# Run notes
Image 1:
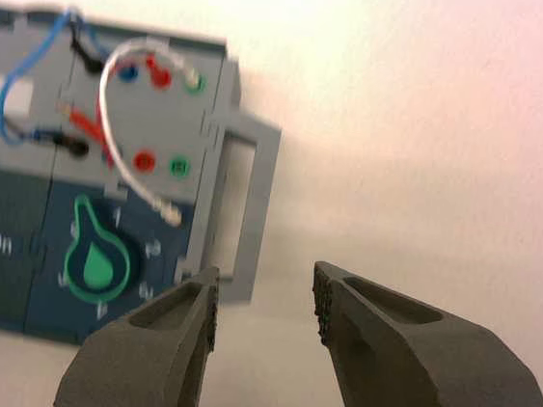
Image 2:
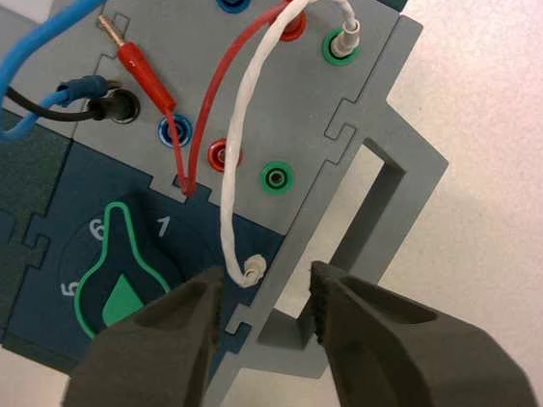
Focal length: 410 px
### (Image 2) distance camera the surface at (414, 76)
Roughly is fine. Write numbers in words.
Twenty-five centimetres

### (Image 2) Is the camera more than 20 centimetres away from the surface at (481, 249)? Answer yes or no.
Yes

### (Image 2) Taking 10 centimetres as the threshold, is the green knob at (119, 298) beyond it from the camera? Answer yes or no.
Yes

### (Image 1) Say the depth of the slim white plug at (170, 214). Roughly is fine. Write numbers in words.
Twenty-four centimetres

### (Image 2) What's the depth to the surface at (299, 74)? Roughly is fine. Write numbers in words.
Sixteen centimetres

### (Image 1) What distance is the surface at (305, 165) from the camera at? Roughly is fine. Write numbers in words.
Thirty-six centimetres

